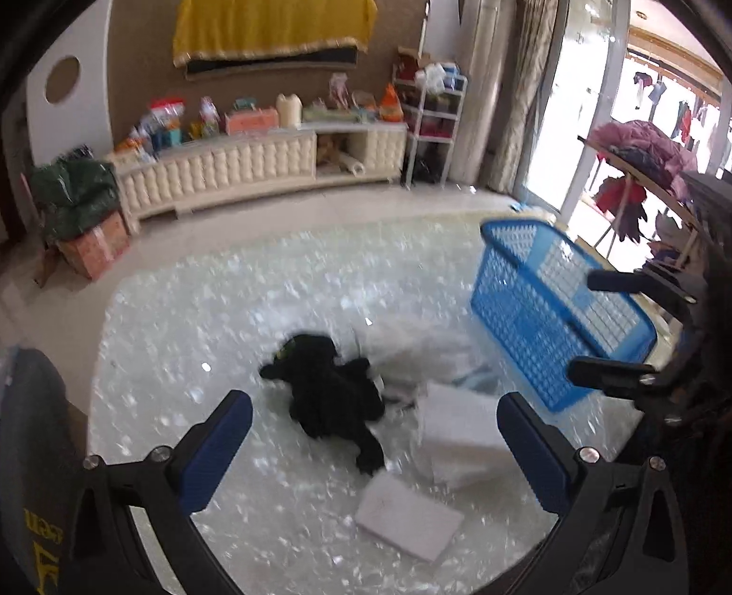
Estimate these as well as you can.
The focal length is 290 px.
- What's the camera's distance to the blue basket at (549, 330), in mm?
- about 268 mm
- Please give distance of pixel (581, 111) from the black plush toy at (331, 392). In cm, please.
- about 230.9 cm
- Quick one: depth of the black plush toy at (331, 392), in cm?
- about 24.9 cm
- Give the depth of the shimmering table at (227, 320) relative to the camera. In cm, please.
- about 35.4 cm
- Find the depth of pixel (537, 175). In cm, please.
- about 182.2 cm
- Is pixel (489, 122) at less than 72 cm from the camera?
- no
